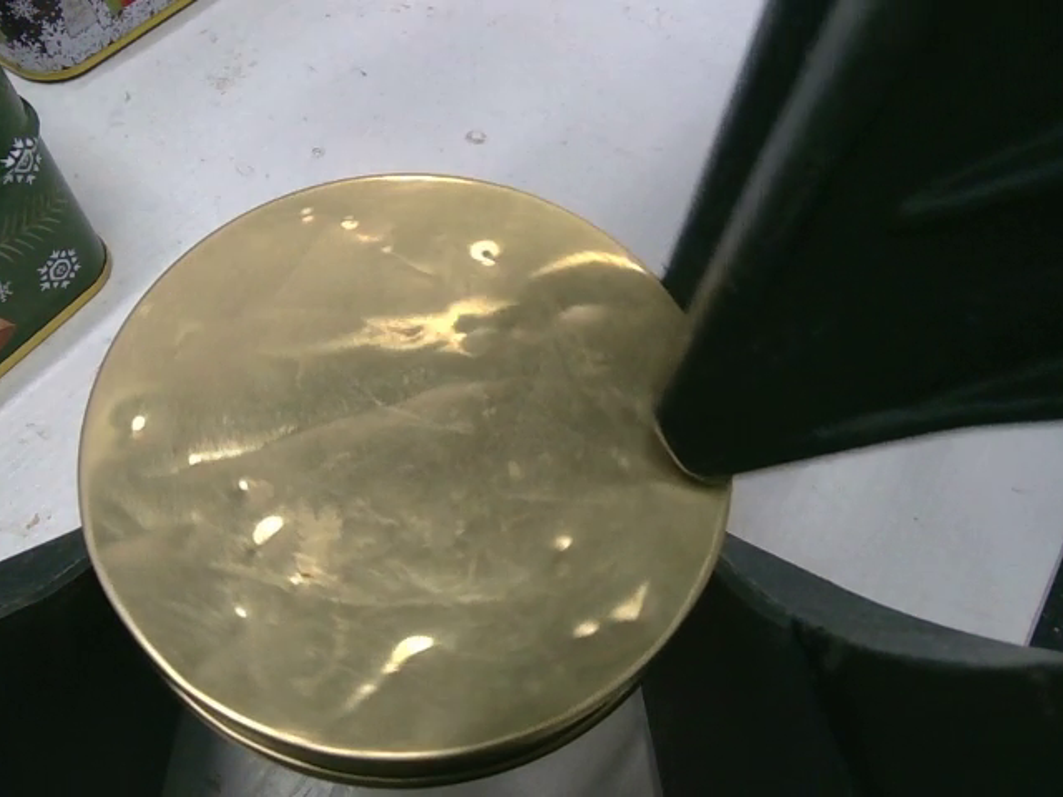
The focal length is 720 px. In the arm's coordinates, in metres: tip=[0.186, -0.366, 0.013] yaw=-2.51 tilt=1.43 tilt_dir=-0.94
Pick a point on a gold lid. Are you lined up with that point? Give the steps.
Gold lid: pixel (404, 532)
Spot straight below the gripper: (417, 489)
Gap right in the picture ≈ -0.001 m
Gap up in the picture ≈ -0.032 m
Picture right, in the arm's axes = (cos(yaw), sin(yaw)) = (cos(-2.51), sin(-2.51)) = (-0.807, -0.590)
Picture up, in the arm's axes = (-sin(yaw), cos(yaw)) = (0.590, -0.807)
Move = gap right · picture right + gap up · picture up = -0.001 · (-0.807, -0.590) + (-0.032) · (0.590, -0.807) = (-0.018, 0.026) m
New position = tip + move = (0.186, -0.366) + (-0.018, 0.026) = (0.168, -0.340) m
Distance to move = √((-0.018)² + 0.026²) = 0.032 m
Lined up (within 0.02 m)? 0.032 ≥ 0.02, so no
